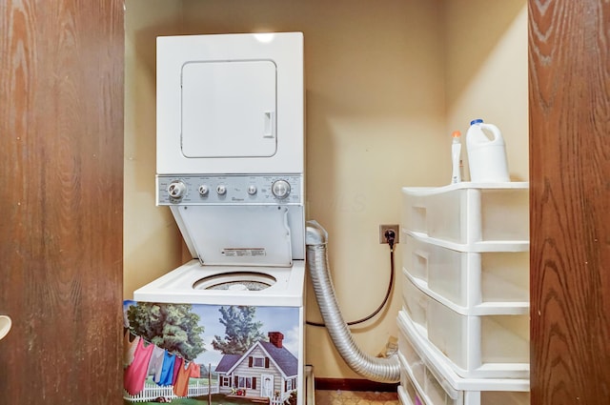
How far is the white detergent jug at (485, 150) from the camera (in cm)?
98.4
